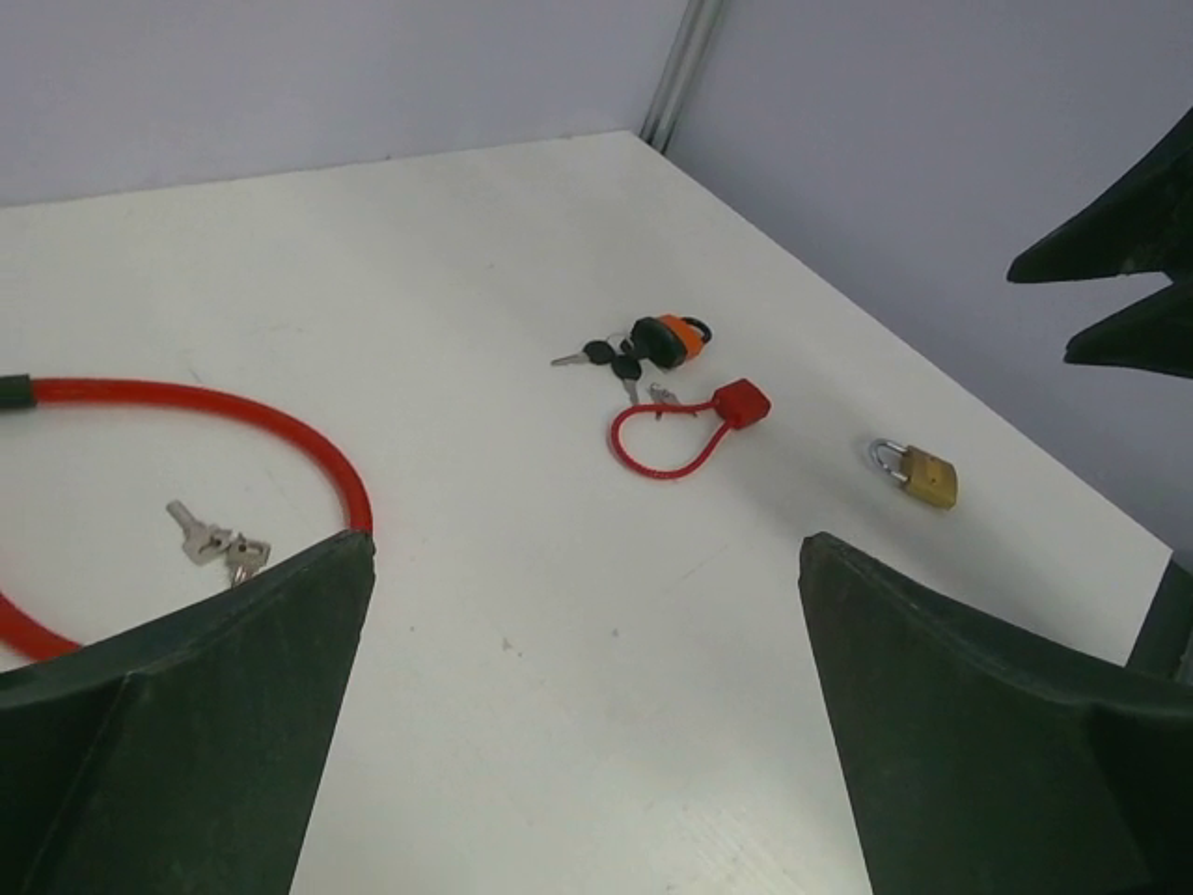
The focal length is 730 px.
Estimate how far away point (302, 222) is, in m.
0.550
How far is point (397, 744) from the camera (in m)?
0.324
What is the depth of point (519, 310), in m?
0.559
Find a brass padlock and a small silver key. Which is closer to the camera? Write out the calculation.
Brass padlock: at (925, 476), depth ≈ 55.3 cm
Small silver key: at (205, 541), depth ≈ 35.6 cm
Comparison: 35.6 < 55.3
Answer: small silver key
